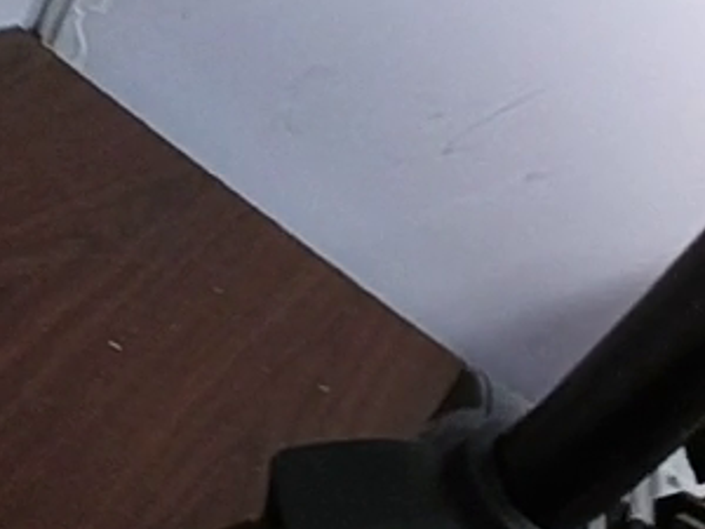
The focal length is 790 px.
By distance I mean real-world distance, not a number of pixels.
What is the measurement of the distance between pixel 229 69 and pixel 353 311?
26.3 cm

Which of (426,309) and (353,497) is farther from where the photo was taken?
(426,309)

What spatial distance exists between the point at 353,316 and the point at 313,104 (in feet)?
0.67

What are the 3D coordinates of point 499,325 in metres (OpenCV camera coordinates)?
(0.141, 0.059, 0.747)

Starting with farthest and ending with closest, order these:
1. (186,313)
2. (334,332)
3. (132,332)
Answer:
(334,332), (186,313), (132,332)

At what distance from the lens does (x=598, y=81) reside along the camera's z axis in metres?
0.64

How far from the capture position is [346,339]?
633 mm

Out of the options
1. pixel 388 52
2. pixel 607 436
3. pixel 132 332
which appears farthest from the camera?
pixel 388 52

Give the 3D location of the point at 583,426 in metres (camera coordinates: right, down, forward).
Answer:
(0.030, 0.021, 0.097)

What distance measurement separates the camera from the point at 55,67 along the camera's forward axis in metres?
0.69

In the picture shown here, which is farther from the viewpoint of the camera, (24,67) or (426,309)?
(426,309)

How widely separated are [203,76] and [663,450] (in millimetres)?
708

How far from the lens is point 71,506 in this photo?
1.265ft

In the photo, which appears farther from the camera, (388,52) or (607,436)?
(388,52)

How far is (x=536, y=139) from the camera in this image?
0.67 meters

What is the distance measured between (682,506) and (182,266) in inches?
16.23

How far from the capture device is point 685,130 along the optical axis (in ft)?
2.06

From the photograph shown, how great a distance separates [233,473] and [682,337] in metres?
0.41

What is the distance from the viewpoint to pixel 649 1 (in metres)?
0.60

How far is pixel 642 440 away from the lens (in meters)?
0.09

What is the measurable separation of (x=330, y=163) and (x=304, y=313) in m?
0.17

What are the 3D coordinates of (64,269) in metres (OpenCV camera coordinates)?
(-0.195, 0.003, 0.513)

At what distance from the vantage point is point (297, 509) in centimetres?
10.0
